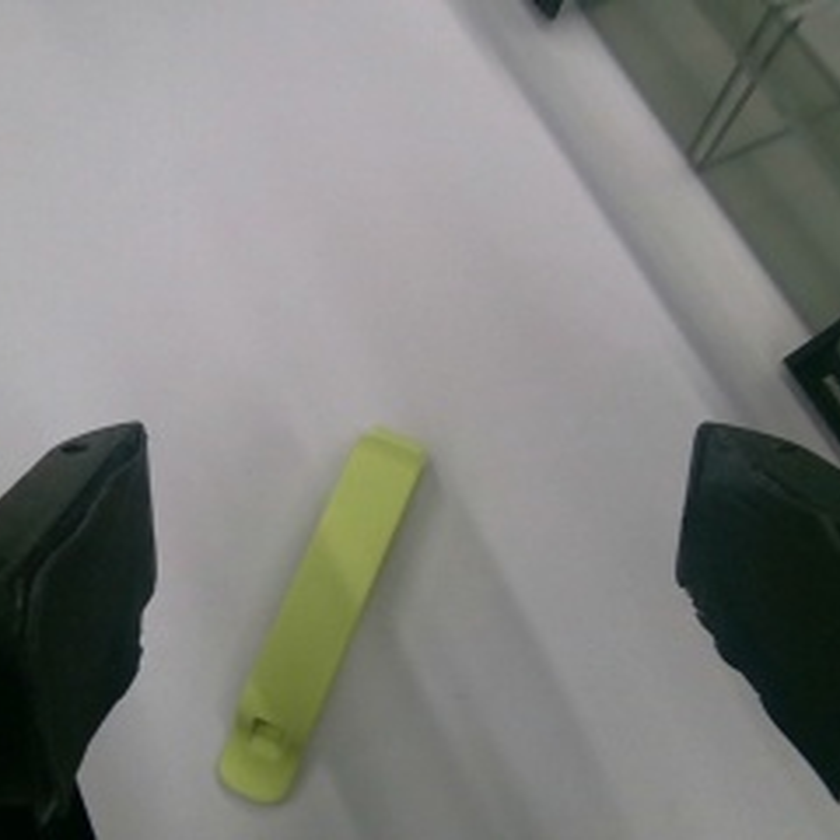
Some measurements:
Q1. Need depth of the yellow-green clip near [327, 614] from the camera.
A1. 131 mm

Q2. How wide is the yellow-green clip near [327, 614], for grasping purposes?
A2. 13 mm

